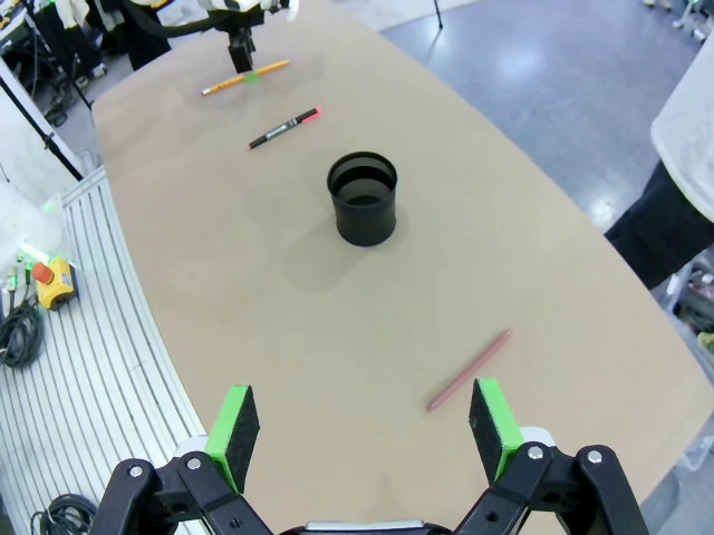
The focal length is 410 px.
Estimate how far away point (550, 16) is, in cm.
227.3
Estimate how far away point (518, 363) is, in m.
0.462
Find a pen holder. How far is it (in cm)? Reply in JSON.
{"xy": [363, 177], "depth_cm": 50.8}
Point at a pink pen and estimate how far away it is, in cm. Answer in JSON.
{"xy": [492, 350], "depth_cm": 46.5}
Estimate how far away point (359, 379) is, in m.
0.470
